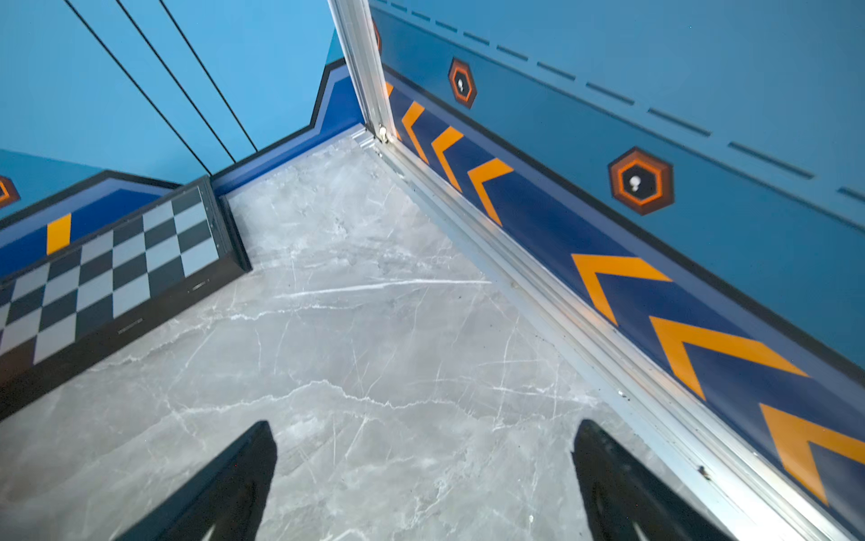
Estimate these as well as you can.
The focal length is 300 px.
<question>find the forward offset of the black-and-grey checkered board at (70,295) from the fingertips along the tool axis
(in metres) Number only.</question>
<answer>0.210</answer>
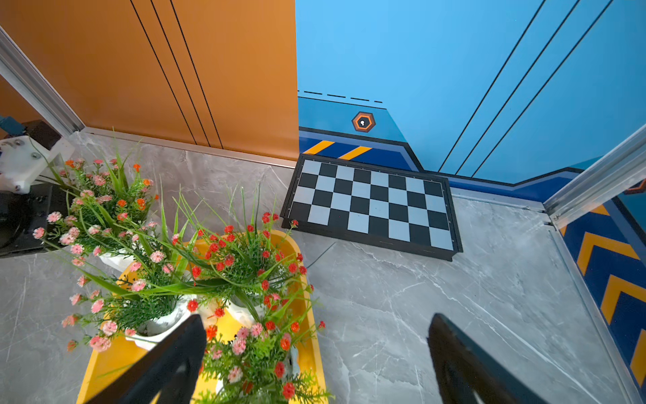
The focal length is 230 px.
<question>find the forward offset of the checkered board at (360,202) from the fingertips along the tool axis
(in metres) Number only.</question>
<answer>0.317</answer>
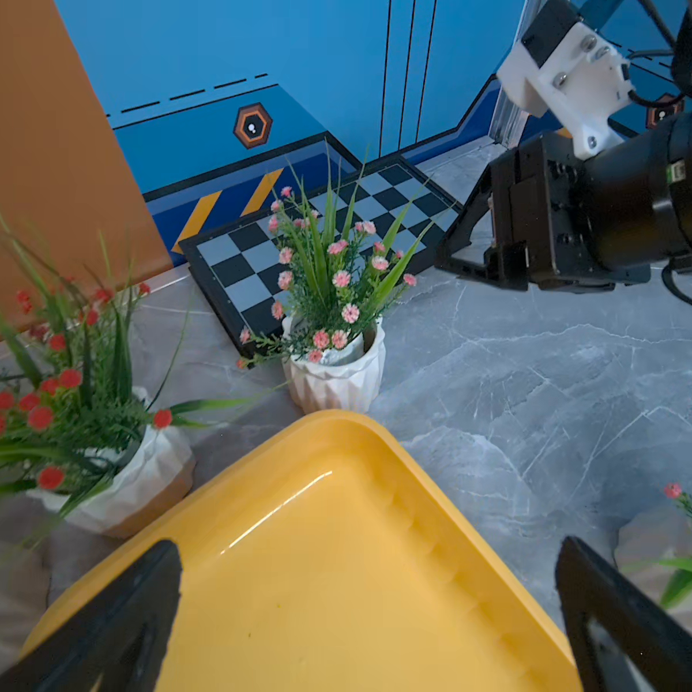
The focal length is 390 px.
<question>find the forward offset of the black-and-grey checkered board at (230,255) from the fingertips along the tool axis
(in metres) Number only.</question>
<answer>0.350</answer>
